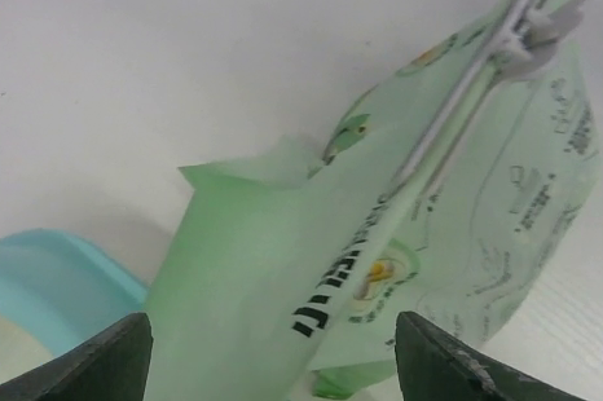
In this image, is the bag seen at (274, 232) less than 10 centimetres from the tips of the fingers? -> Yes
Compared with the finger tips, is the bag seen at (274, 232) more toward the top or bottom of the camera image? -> Top
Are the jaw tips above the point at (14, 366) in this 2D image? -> Yes
